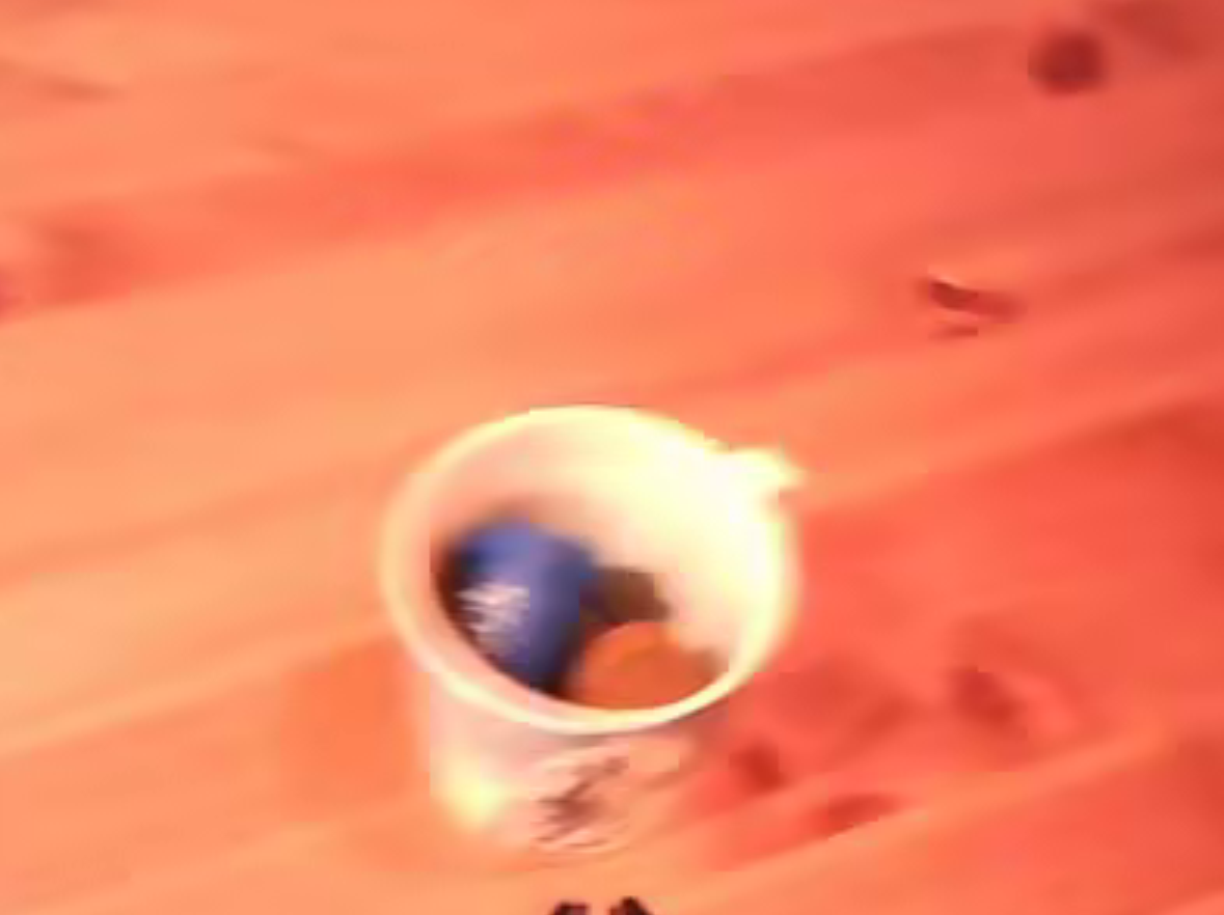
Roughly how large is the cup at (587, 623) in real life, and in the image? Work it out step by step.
Physical size: about 10.4 cm
Edge pixels: (587, 409), (587, 851)
Size in pixels = 851 - 409 = 442 px
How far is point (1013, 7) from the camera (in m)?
0.54
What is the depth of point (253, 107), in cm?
48.1
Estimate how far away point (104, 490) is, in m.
0.39
